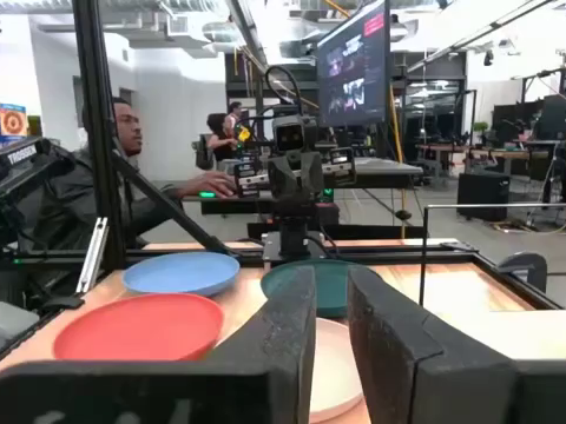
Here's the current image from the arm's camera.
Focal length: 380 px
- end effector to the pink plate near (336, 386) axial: 22.2 centimeters.
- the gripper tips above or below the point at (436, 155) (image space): Below.
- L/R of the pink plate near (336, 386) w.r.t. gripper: Right.
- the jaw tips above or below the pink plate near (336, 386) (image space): Above.
